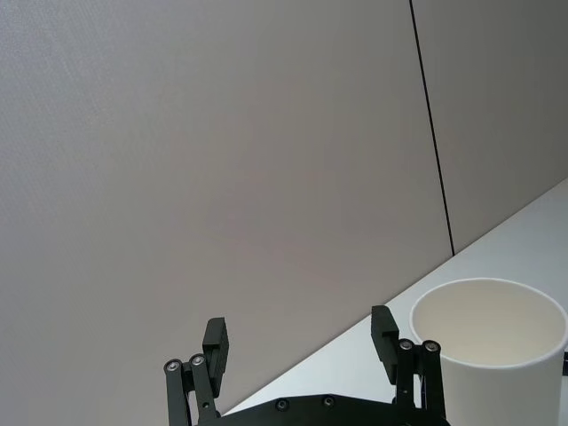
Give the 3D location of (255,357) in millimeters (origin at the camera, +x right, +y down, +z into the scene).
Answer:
(-33, 160, 373)

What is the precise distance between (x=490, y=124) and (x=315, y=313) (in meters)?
0.38

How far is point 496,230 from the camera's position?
1.723 feet

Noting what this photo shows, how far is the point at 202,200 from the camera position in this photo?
32.4 cm

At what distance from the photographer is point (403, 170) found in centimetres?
44.0

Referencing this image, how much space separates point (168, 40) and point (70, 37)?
0.233 feet

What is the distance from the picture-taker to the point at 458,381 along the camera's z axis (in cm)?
20.0

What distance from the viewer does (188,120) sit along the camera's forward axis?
1.008ft

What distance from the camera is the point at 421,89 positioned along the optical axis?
434 millimetres

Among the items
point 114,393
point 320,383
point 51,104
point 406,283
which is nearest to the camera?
point 51,104

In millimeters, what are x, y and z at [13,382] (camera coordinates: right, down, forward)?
(-212, 136, 271)

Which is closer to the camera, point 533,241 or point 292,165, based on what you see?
point 292,165

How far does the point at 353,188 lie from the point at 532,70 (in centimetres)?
37.9

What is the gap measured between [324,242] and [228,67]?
0.684ft

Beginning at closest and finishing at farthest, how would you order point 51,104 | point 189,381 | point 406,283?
point 189,381, point 51,104, point 406,283

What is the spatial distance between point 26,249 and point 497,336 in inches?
13.90

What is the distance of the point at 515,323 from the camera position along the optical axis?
23.3cm

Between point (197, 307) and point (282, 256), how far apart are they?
0.329ft

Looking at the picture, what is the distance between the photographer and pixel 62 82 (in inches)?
10.21

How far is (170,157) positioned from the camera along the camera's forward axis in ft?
1.00

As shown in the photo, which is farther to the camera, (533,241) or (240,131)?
(533,241)

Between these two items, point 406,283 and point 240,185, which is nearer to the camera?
point 240,185

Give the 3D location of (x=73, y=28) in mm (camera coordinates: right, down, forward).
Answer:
(-158, -133, 258)
